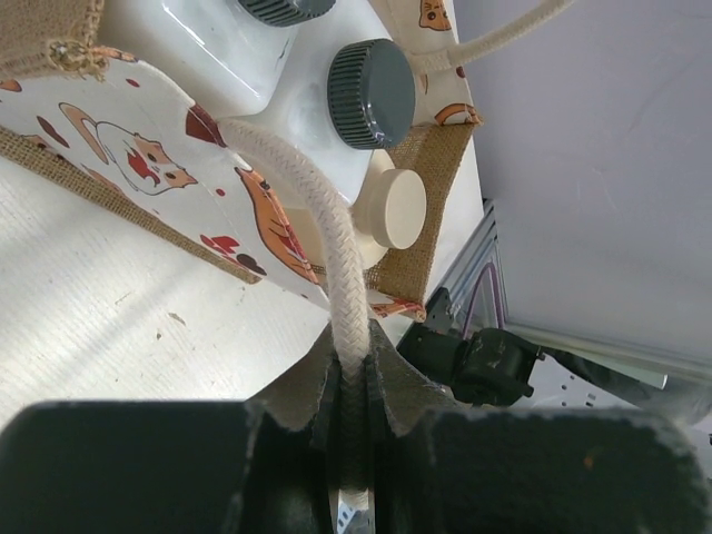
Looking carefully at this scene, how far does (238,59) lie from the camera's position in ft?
0.384

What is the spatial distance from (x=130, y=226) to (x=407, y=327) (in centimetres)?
37.1

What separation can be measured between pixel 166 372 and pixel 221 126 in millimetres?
221

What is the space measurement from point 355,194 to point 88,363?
196mm

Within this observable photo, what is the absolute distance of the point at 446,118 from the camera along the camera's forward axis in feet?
0.895

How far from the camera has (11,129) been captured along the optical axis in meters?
0.202

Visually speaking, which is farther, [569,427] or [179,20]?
[179,20]

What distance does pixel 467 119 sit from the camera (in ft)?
0.876

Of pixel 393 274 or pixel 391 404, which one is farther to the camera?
pixel 393 274

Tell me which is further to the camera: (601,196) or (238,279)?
(601,196)

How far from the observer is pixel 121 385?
27.0 centimetres

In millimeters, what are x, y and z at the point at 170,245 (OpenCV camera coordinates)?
(-121, -17, 283)

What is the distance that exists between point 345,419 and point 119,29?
4.21 inches

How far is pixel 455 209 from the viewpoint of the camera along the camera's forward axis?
0.621 metres

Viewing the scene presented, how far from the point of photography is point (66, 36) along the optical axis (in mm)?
94

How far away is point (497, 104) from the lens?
62.2 cm

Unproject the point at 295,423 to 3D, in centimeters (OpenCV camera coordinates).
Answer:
(-0.9, 2.2, 6.4)

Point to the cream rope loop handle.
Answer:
(334, 256)
